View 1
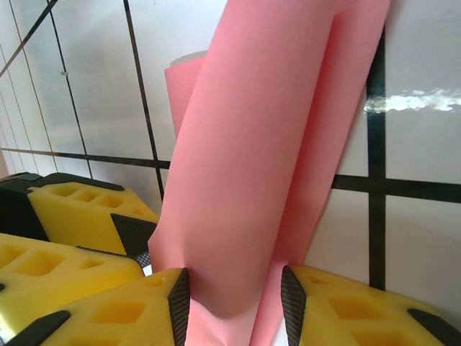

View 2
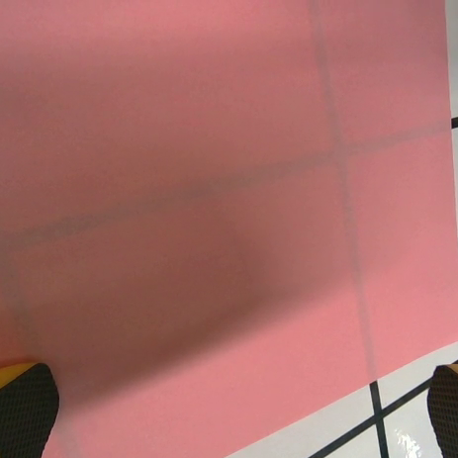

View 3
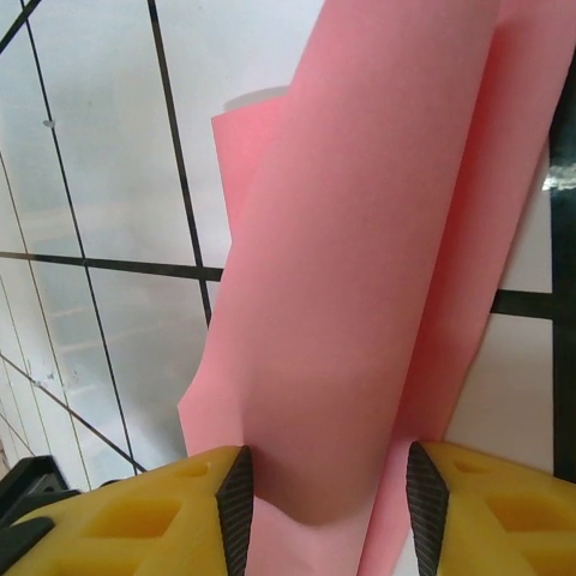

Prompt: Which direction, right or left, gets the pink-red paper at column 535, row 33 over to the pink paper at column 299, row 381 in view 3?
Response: left

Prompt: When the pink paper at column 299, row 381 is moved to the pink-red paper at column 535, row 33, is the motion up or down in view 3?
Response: up

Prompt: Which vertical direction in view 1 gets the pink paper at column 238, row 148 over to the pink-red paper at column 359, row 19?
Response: up

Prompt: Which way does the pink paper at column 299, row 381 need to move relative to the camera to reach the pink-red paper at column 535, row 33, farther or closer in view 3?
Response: closer

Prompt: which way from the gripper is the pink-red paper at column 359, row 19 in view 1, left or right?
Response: right

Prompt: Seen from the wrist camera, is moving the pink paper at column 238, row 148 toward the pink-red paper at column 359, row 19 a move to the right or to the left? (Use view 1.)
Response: right

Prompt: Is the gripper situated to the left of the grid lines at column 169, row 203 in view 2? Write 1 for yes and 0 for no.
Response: 0

